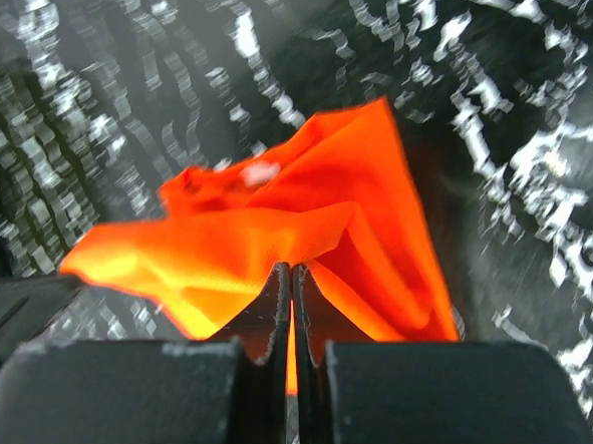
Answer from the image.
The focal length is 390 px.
Estimate how far the orange cloth at (263, 234) lies from the spot at (89, 440) in the physical scene. Tell me briefly. Don't guess: give n/a if it isn't shown.
About 18.9cm.
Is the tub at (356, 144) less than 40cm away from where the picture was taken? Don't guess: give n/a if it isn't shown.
n/a
